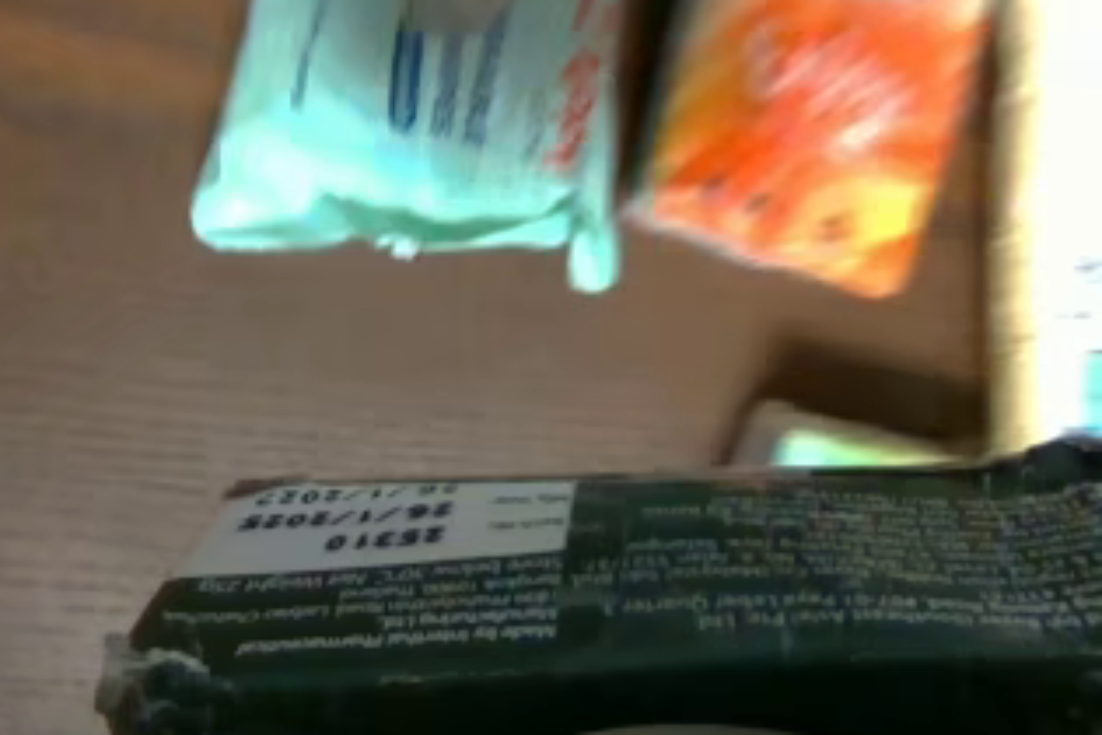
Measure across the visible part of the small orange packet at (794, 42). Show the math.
Real span ≈ 5.3 cm
Endpoints: (690, 11), (964, 93)
Apparent span = √((964 − 690)² + (93 − 11)²) = 286 px
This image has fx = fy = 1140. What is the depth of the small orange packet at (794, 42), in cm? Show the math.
Depth = focal length × real span / apparent span = 1140 × 5.3 / 286 = 21.1 cm
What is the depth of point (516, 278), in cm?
22.8
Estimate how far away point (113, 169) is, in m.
0.21
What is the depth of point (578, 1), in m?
0.18
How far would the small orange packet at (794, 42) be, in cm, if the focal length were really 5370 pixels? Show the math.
Depth = focal length × real span / apparent span = 5370 × 5.3 / 286 = 99.5 cm
